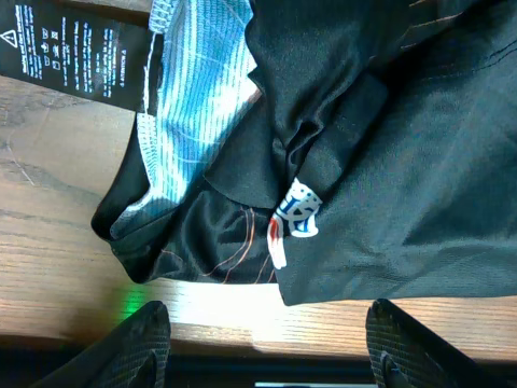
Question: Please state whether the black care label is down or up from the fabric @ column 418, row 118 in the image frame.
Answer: up

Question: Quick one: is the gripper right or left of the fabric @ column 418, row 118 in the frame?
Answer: left

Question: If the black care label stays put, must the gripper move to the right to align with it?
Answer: Nope.

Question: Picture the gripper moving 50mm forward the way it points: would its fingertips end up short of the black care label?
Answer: Yep.

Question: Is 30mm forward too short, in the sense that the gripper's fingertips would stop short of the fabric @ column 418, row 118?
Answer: Yep.

